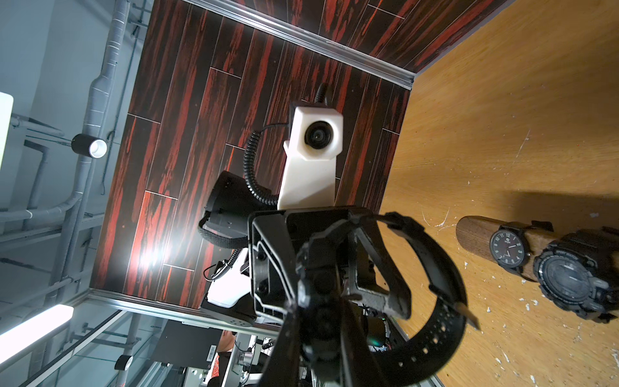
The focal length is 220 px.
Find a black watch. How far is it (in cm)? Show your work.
Location: (510, 252)
Endpoints: (505, 269), (516, 222)
Apparent span = sqrt((516 - 505)^2 + (269 - 222)^2) = 48 px
True span ≈ 5.2 cm
Distance from the camera = focal length * true span / apparent span = 220 * 5.2 / 48 = 23.8 cm
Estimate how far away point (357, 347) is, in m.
0.06
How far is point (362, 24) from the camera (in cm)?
65.6
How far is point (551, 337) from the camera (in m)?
0.26
